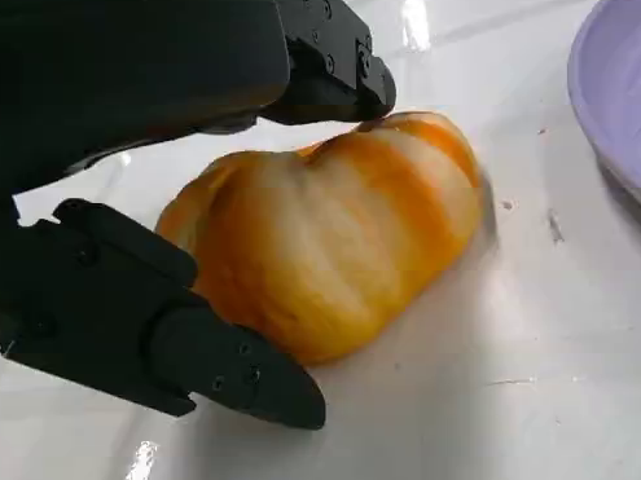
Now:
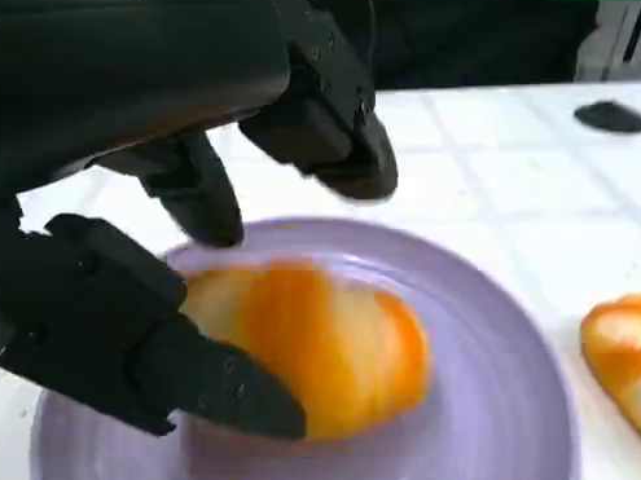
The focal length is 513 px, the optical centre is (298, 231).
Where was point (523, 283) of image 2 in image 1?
out of view
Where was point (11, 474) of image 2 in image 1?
[562, 288]
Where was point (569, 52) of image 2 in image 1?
out of view
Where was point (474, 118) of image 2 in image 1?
out of view
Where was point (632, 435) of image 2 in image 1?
out of view
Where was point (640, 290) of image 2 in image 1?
out of view
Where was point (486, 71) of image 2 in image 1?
out of view
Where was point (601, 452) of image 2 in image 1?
out of view
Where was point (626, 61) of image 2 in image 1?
out of view
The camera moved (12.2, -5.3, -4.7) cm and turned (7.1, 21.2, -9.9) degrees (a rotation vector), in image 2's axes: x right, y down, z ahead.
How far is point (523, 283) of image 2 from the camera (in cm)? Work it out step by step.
Match in image 1: out of view, so can't triangulate
Depth by eye ≈ 26.8 cm
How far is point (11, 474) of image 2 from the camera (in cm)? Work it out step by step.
Match in image 1: (562, 288)
Lens distortion: small
With the camera's turn undone = (562, 288) rotated by (-7.1, -21.2, 9.9) degrees = (339, 370)
Disparity in x = 339 − 11 = 328 px
Pixels from centre = 339 − 298 = 41 px
Depth = (focal length × move right − pixels from centre × move ahead) / disparity = (513 × 12.2 − 41 × (-4.7)) / 328 = (6258.6 − (-192.7)) / 328 = 6451.3 / 328 = 19.7 cm
